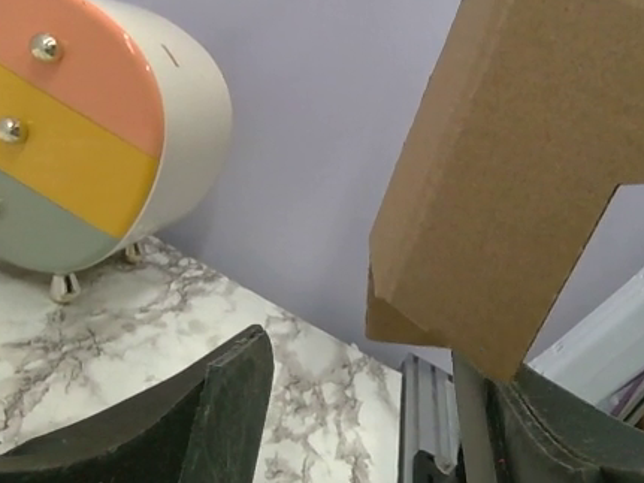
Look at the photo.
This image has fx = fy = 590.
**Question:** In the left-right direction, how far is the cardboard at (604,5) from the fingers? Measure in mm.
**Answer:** Estimate: 40mm right.

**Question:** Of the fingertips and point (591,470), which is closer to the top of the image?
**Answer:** The fingertips are nearer the top of the image than point (591,470).

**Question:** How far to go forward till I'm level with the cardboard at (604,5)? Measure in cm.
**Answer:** 0.6cm or so.

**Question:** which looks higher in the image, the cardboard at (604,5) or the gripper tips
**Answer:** In the image, the cardboard at (604,5) appears higher than the gripper tips.

